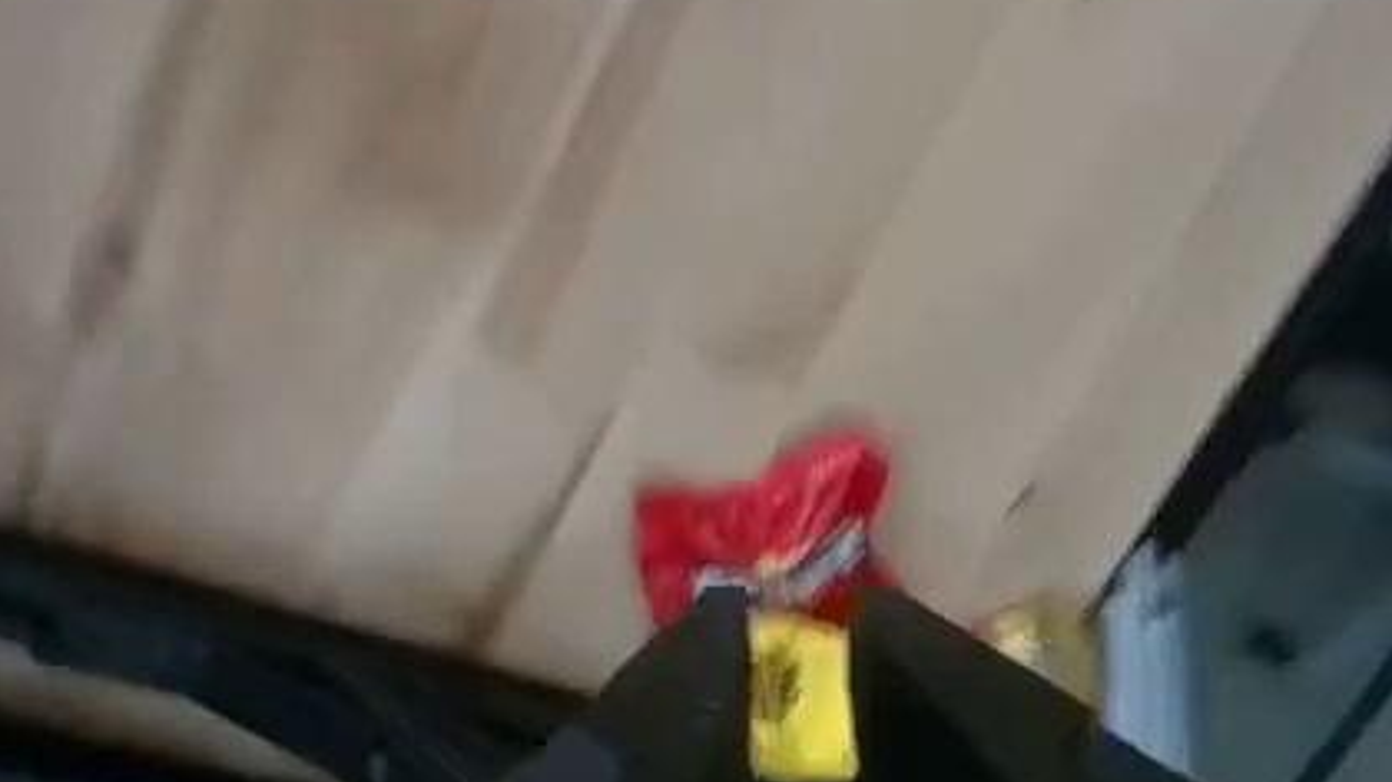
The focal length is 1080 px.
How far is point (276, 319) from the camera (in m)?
0.265
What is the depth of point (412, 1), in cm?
23.9
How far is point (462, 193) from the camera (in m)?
0.261
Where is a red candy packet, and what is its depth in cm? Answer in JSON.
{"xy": [767, 535], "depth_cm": 32.3}
